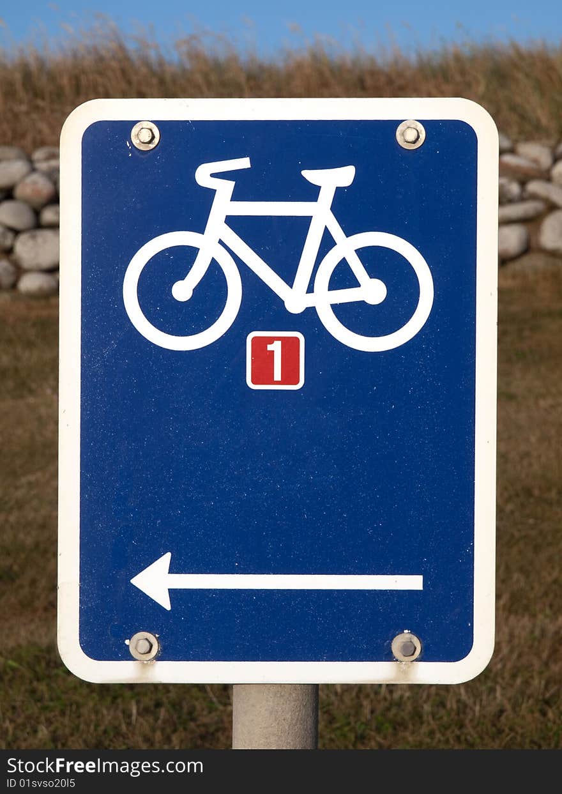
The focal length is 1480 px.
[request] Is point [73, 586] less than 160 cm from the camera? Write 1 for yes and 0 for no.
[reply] 1
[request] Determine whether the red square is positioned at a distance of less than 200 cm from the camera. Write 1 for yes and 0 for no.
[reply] 1
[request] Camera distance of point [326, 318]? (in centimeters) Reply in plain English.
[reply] Around 101.8 cm.
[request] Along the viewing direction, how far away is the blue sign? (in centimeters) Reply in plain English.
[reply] Roughly 101.7 cm.
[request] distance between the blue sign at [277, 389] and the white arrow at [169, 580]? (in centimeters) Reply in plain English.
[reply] Somewhere around 15.1 cm.
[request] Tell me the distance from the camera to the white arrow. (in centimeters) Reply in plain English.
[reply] Approximately 101.6 cm.
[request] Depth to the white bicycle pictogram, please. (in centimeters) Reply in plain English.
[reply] Roughly 101.4 cm.
